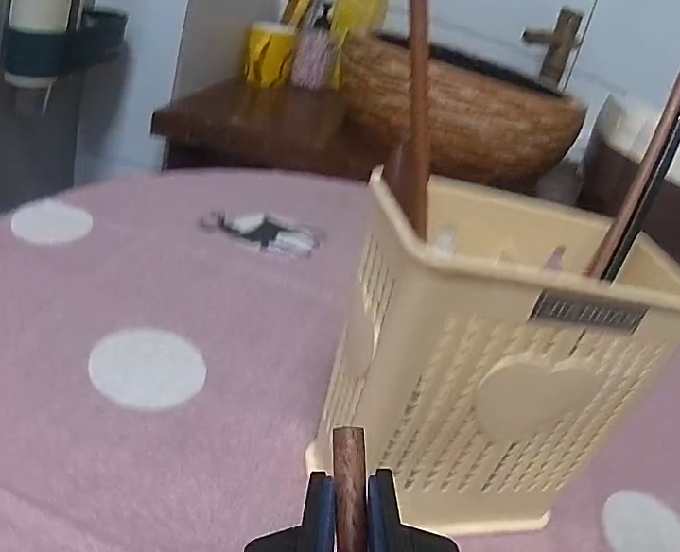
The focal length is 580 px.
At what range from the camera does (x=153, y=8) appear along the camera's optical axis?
0.763 metres

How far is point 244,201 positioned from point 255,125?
0.274m

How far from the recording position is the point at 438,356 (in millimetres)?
201

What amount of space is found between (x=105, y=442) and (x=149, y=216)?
25.7cm

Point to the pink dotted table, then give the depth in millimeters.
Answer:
(67, 482), 244 millimeters

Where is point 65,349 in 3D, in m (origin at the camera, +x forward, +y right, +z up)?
(0.322, -0.166, -0.041)

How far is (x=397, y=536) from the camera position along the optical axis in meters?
0.090

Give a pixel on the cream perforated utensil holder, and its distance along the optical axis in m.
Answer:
[502,388], 0.215 m

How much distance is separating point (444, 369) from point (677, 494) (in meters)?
0.265

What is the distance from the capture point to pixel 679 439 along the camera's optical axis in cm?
39.2

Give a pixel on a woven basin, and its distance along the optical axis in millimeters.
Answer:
[474, 104], 708 millimeters

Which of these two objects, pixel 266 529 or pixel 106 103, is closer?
pixel 266 529

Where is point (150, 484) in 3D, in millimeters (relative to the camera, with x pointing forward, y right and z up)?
(257, -92, -99)

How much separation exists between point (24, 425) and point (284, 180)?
417 millimetres

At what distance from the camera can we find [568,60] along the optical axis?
3.414 feet

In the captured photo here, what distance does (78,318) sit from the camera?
350mm

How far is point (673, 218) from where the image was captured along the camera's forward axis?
0.652 m

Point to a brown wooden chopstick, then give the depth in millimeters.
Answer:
[351,463], 120 millimeters

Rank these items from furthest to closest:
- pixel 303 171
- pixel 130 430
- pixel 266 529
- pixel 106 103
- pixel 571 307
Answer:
pixel 106 103 > pixel 303 171 > pixel 130 430 > pixel 266 529 > pixel 571 307

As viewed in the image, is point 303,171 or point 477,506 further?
point 303,171

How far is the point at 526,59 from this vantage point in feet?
3.478
